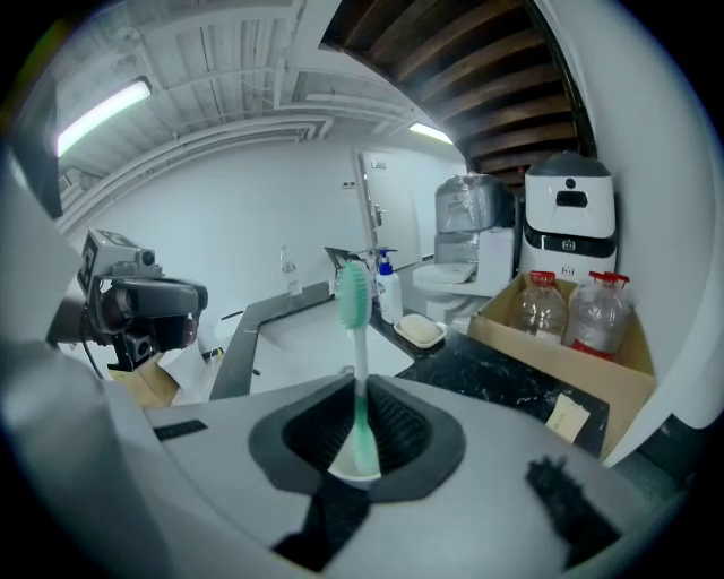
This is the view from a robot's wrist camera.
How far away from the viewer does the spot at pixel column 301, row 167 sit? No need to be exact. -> 196 centimeters.
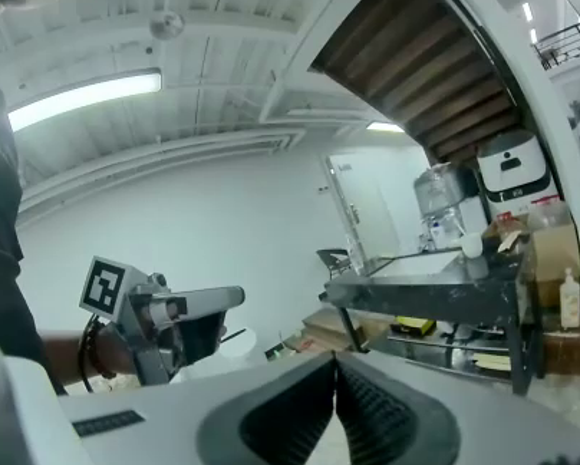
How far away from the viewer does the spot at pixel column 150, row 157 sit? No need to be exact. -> 222 centimeters.
